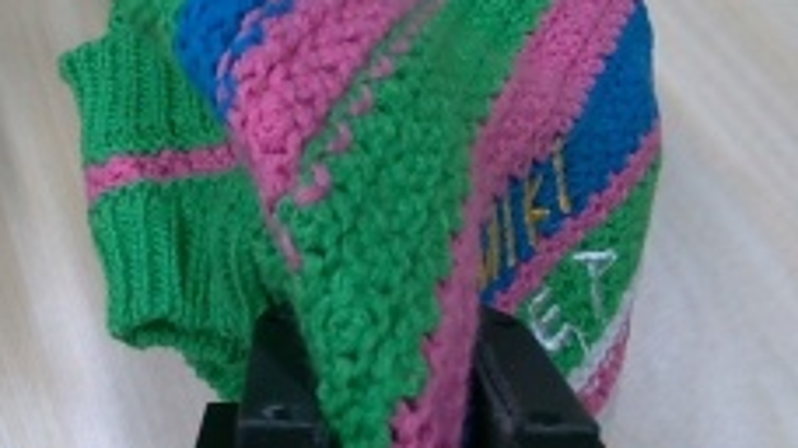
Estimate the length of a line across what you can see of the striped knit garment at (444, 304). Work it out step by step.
Actual size ≈ 8.6 cm
Endpoints: (110, 304), (631, 304)
Apparent size = 631 − 110 = 521 px
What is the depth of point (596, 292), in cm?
12.2
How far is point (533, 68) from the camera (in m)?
0.122
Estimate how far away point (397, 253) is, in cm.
8.0
